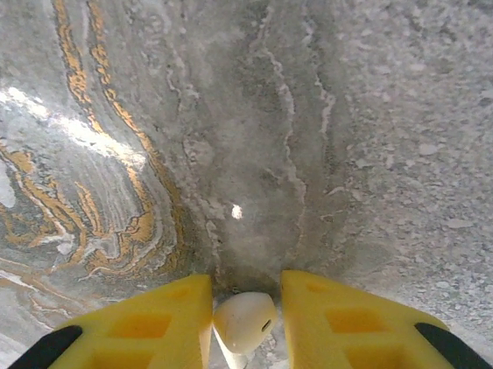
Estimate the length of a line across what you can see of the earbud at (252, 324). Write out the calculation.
Real size ≈ 1.8 cm
Edge pixels: (219, 341), (278, 312)
Apparent size = √((278 - 219)² + (341 - 312)²) = 66 px
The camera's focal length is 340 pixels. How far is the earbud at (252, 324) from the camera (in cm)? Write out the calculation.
Depth = focal length × real size / apparent size = 340 × 1.8 / 66 = 9.3 cm
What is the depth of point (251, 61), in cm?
6.5
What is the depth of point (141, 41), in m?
0.064
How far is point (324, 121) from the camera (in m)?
0.070
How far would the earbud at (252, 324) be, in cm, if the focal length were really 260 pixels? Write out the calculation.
Depth = focal length × real size / apparent size = 260 × 1.8 / 66 = 7.1 cm
